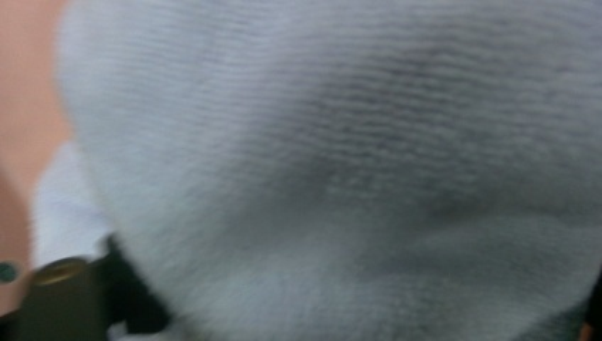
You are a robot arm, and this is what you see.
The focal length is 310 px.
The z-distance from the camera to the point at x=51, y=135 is thirteen centimetres.
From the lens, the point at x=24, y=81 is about twelve centimetres away.
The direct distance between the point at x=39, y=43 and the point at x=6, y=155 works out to five centimetres.
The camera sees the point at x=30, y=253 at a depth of twelve centimetres.
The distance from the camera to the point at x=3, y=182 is thirteen centimetres.
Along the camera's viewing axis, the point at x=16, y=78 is twelve centimetres out.
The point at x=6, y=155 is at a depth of thirteen centimetres.
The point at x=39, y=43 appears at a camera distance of twelve centimetres.
